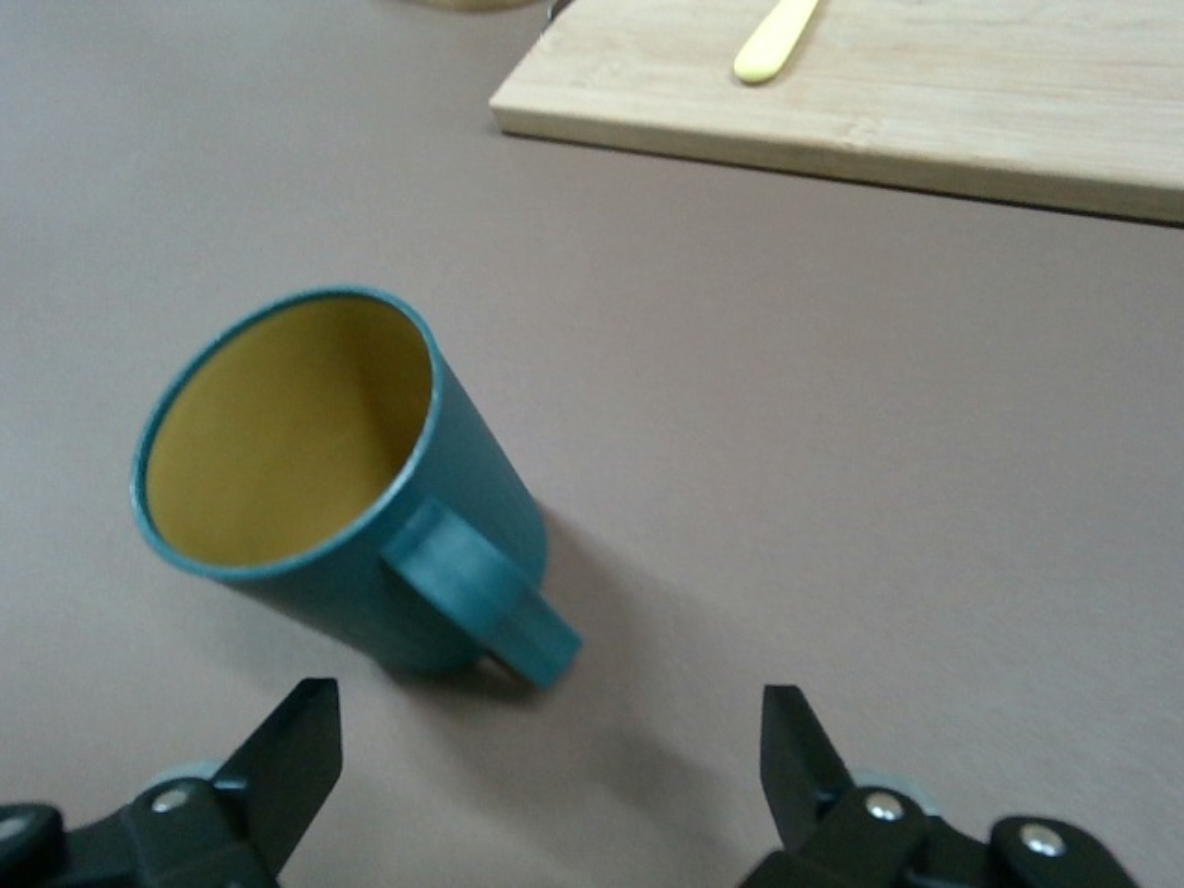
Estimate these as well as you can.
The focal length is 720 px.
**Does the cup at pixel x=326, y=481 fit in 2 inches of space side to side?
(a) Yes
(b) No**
b

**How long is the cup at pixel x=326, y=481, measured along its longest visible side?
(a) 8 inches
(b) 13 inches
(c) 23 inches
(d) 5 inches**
d

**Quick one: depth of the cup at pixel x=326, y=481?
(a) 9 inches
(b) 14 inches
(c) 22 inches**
a

